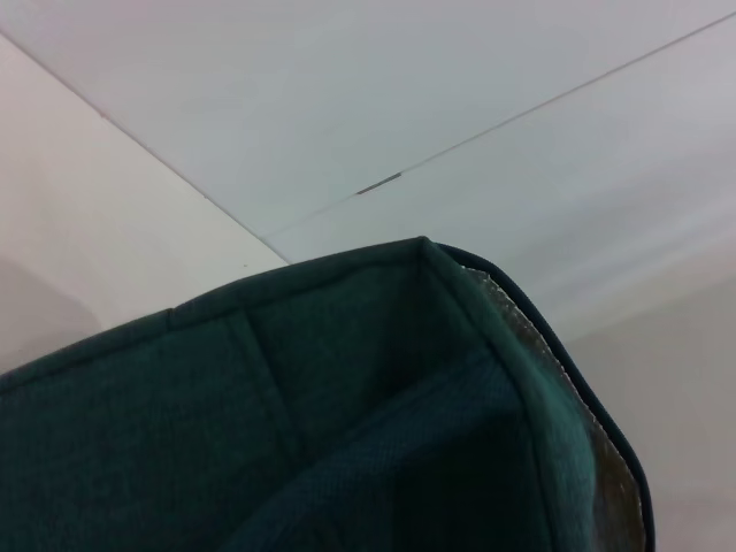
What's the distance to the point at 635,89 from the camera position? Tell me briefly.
Close to 23.6 in.
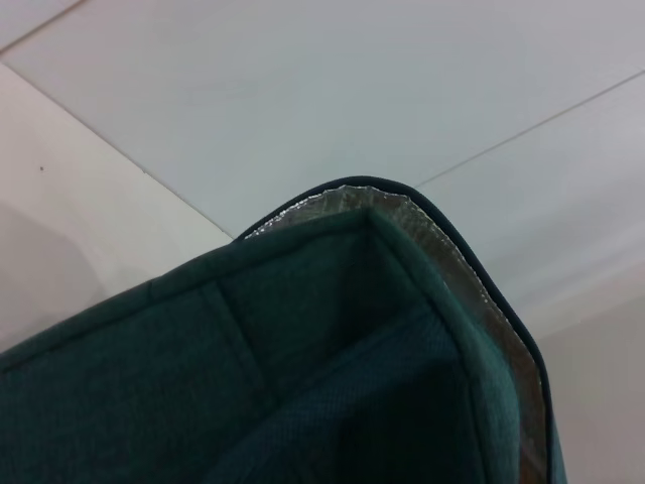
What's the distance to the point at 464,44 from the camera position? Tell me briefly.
Close to 18.3 in.
